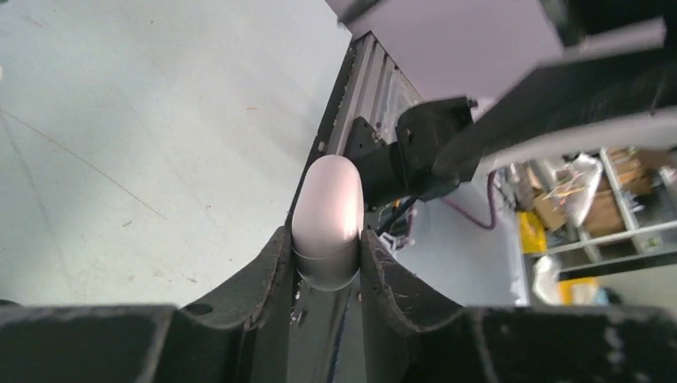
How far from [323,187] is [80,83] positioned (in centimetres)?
21.4

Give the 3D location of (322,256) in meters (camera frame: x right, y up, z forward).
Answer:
(-0.005, -0.022, 0.129)

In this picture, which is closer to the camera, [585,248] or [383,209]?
[383,209]

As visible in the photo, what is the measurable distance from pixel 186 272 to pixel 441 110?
10.28 inches

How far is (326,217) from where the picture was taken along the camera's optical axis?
0.132 meters

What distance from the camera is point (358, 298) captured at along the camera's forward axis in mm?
385

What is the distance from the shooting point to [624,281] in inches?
137.51

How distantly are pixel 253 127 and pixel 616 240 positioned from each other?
4.249 meters

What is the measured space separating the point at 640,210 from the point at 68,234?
446.9 cm

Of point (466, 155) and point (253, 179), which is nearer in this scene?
point (466, 155)

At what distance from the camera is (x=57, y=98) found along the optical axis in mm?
241

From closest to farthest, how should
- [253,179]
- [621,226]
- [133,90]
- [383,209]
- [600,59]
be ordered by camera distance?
[600,59], [133,90], [253,179], [383,209], [621,226]

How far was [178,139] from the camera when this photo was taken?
0.298 meters

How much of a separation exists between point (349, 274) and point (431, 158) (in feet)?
0.773

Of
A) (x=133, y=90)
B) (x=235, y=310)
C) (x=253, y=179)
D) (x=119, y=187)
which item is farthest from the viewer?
(x=253, y=179)

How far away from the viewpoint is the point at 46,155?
226mm

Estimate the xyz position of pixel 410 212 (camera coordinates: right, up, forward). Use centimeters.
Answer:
(9.8, -2.9, 52.1)

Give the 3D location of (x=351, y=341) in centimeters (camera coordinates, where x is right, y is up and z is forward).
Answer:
(1.2, -14.2, 36.1)

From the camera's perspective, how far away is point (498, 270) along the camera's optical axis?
2.393 ft

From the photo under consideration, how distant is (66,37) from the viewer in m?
0.258

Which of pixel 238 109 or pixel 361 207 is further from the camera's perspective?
pixel 238 109

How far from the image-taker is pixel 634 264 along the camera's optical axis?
3472 mm

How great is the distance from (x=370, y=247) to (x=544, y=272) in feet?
14.700
